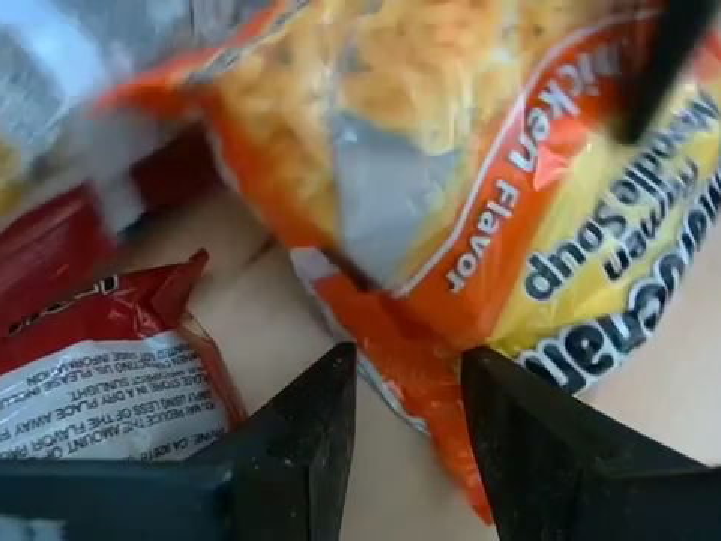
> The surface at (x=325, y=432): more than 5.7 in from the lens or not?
no
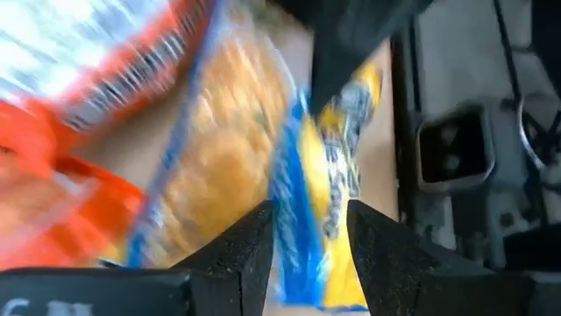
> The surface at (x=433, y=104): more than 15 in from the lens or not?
no
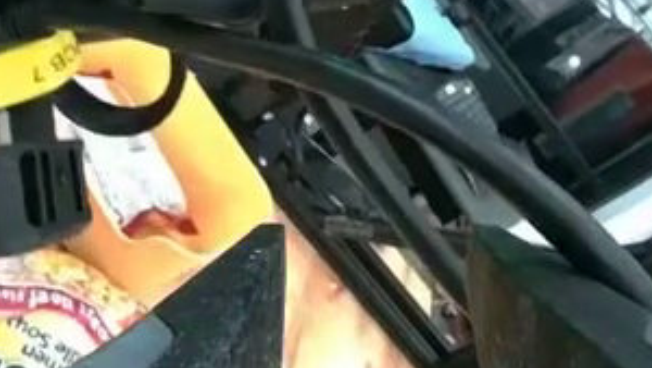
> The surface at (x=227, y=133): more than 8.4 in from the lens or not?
yes
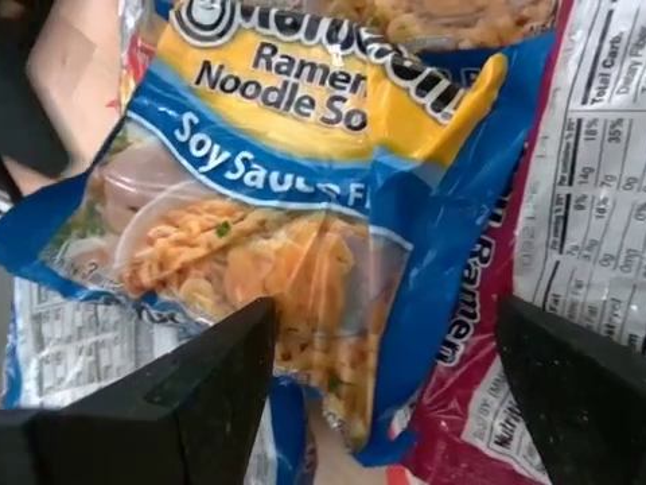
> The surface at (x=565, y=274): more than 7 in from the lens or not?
no
